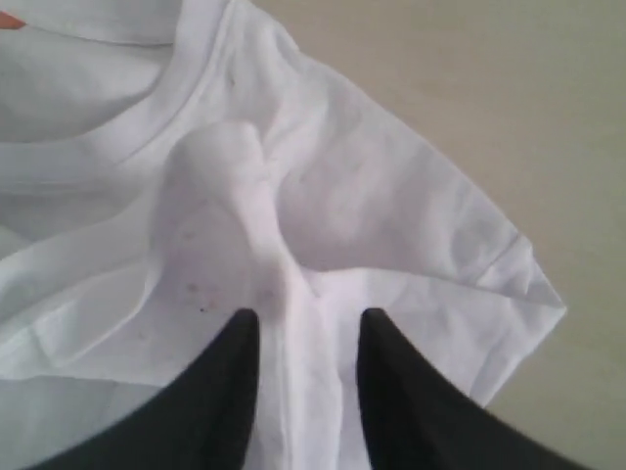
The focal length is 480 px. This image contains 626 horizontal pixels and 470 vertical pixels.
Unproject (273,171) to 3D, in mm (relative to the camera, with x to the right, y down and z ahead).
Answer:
(-16, -18, 201)

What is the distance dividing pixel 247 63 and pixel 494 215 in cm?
11.7

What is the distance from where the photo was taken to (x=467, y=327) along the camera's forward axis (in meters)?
0.184

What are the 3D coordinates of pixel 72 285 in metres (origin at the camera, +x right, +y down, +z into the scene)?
(-0.087, 0.026, 0.177)

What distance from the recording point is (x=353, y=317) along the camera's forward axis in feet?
0.574

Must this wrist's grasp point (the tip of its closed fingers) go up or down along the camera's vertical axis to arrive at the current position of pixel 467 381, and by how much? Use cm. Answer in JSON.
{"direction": "down", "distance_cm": 3.1}

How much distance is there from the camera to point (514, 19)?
199mm

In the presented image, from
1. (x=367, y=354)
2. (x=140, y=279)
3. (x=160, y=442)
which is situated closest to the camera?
(x=160, y=442)

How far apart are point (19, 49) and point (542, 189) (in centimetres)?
24.2

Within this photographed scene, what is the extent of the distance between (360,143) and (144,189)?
0.096m

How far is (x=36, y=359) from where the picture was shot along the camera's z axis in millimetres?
179

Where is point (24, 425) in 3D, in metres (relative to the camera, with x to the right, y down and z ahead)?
(-0.120, 0.088, 0.204)

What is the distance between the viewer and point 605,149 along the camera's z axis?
0.187 meters

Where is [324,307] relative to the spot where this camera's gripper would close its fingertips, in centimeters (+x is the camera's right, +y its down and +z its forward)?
(0.5, 0.0, 4.6)

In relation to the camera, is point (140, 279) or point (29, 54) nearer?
point (140, 279)

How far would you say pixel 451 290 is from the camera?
186 millimetres

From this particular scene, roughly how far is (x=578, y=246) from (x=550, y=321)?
3.1 centimetres

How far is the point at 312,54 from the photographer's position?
210 mm

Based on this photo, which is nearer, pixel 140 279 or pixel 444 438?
pixel 444 438

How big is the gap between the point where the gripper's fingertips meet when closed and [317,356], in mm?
42

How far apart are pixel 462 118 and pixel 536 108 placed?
28mm

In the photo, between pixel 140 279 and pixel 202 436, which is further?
pixel 140 279

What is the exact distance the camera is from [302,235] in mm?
200

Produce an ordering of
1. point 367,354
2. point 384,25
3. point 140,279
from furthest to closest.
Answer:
point 384,25
point 140,279
point 367,354

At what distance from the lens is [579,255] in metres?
0.183

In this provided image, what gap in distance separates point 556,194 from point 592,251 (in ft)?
0.081

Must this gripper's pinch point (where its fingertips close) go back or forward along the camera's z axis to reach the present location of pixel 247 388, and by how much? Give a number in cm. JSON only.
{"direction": "back", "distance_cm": 2.1}
